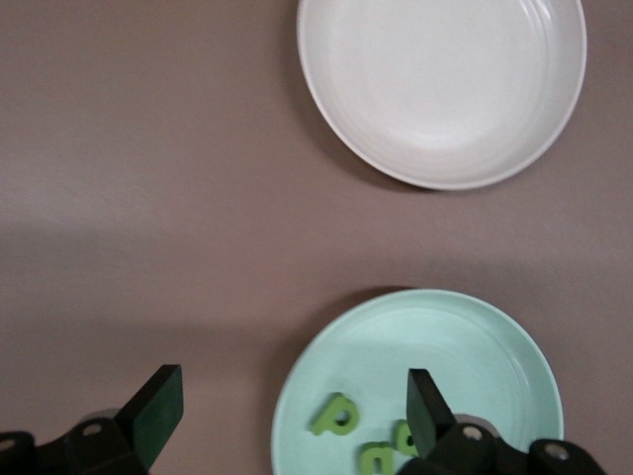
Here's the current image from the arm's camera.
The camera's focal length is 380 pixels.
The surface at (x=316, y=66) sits 25.0 cm from the camera.
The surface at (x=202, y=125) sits 26.0 cm from the camera.
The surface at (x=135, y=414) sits 11.5 cm from the camera.
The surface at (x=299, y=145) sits 26.6 cm from the camera.
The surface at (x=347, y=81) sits 26.3 cm from the camera.
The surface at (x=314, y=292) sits 26.8 cm from the camera.
